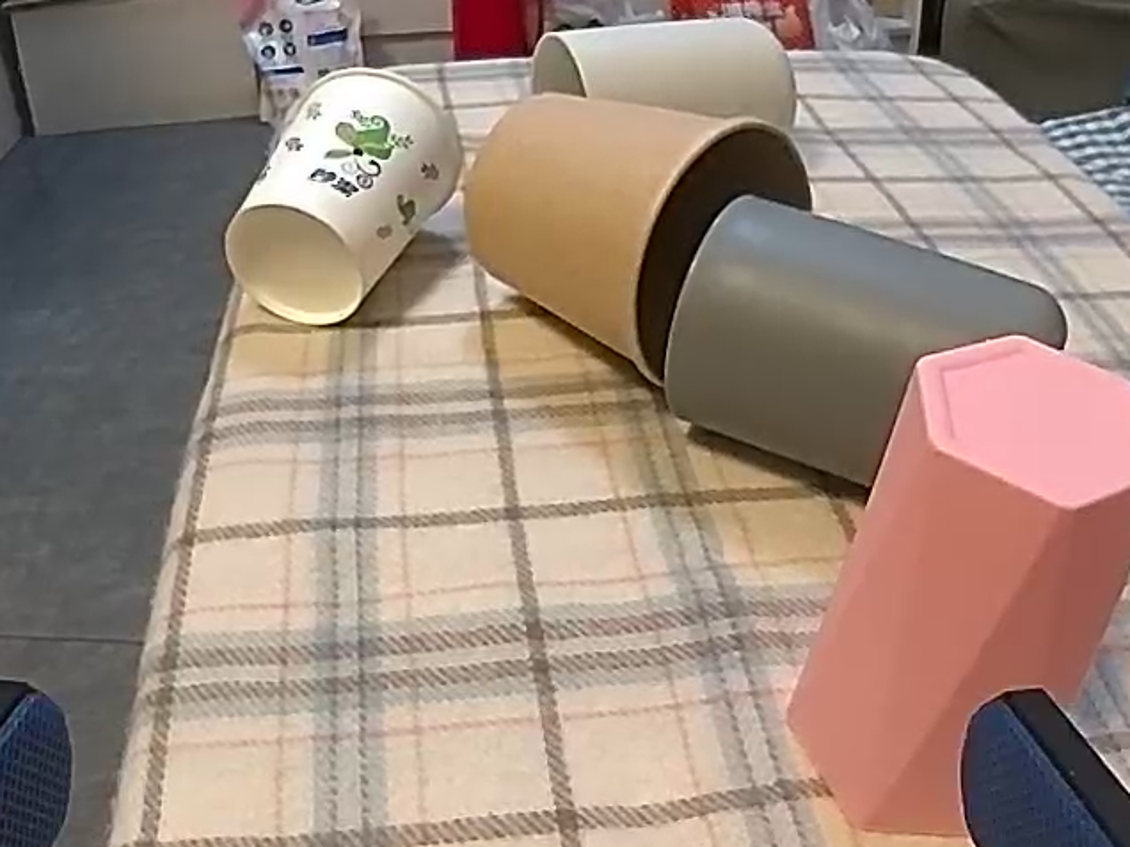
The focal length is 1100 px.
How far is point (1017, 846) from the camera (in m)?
0.094
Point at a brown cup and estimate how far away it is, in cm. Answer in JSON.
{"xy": [587, 199], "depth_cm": 32.3}
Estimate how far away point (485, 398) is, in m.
0.351
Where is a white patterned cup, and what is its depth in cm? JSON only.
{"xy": [370, 150], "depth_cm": 37.9}
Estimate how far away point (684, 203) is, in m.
0.324
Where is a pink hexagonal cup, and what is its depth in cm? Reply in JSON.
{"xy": [1011, 503], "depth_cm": 17.1}
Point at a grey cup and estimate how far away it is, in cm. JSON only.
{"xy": [803, 327], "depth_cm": 28.2}
